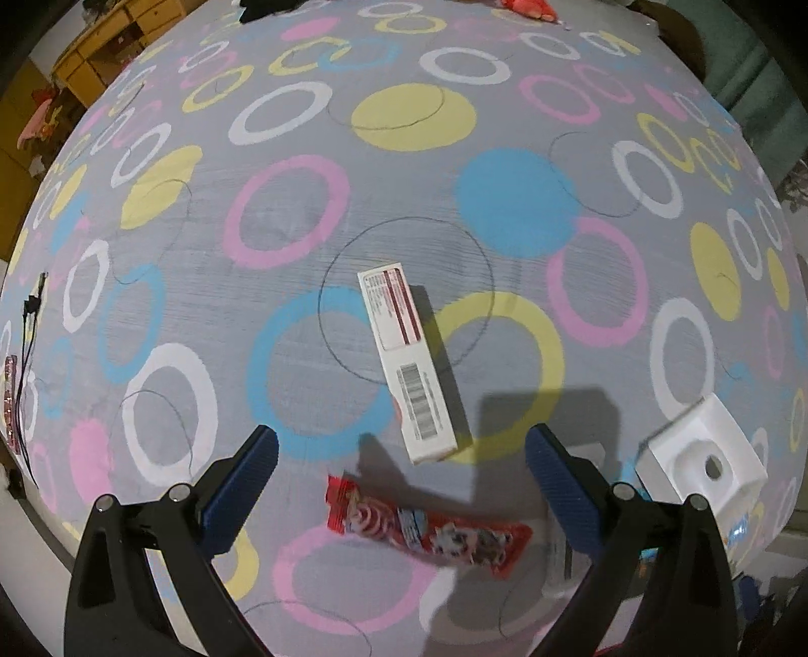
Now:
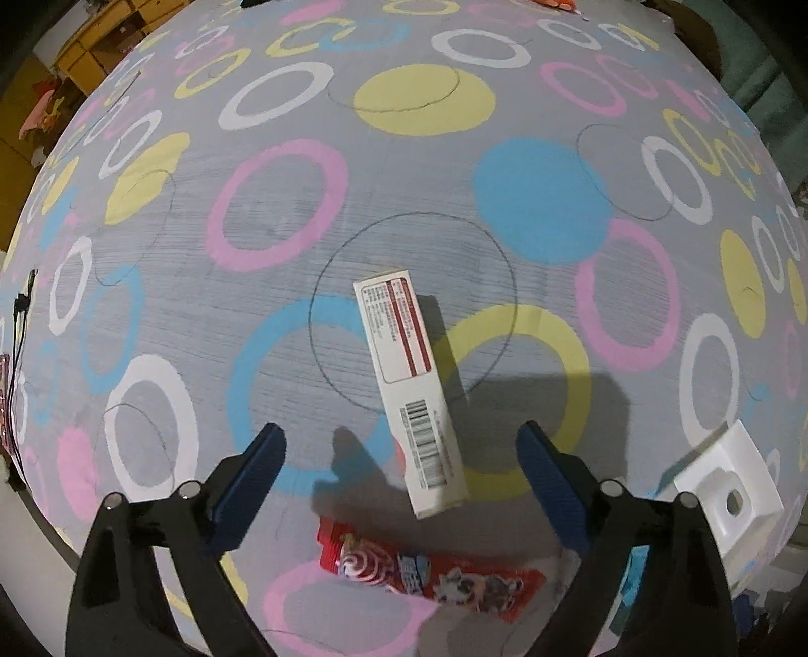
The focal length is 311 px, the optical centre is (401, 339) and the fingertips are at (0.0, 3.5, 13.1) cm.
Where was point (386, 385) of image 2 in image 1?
[385, 353]
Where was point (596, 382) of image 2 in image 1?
[567, 357]
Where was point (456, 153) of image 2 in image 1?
[441, 165]
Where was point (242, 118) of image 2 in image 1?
[251, 133]
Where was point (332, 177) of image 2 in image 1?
[334, 187]
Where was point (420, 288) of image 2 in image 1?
[411, 280]
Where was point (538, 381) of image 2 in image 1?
[515, 356]
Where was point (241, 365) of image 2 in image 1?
[258, 348]
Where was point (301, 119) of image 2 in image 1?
[305, 136]
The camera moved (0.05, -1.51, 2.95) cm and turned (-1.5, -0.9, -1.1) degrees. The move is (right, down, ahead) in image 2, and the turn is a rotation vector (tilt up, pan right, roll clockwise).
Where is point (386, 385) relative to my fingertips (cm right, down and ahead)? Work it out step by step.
In image 1: (385, 353)
Lens distortion: small
Without the rotation = (385, 353) rotated by (1.5, 0.9, 1.1) degrees = (390, 345)
Parallax in y = 345 - 385 = -40 px
Pixels from centre = 345 - 339 = 6 px
Depth = (focal length · move down - pixels from centre · move ahead) / parallax = (311 · (-1.51) - 6 · 2.95) / (-40) = (-469.61 - 17.7) / (-40) = -487.31 / (-40) = 12.2 cm
Right of the camera = (x - centre x) · depth / focal length = (386 - 401) · 12.2 / 311 = -0.6 cm
Down from the camera = (y - centre y) · depth / focal length = (385 - 339) · 12.2 / 311 = 1.8 cm
Offset = (right, down, depth) - fingertips = (-0.6, 1.8, 12.2) - (0.0, 3.5, 13.1) = (-0.6, -1.7, -0.9) cm
Between the fingers? maybe
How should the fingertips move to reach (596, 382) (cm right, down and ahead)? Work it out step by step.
In image 1: (567, 357)
Lens distortion: too large to triangulate
Estimated depth ≈ 14.8 cm
Right of the camera ≈ 10.9 cm
Down from the camera ≈ 2.4 cm
Offset = (right, down, depth) - fingertips = (10.9, 2.4, 14.8) - (0.0, 3.5, 13.1) = (10.9, -1.1, 1.7) cm
Between the fingers? no
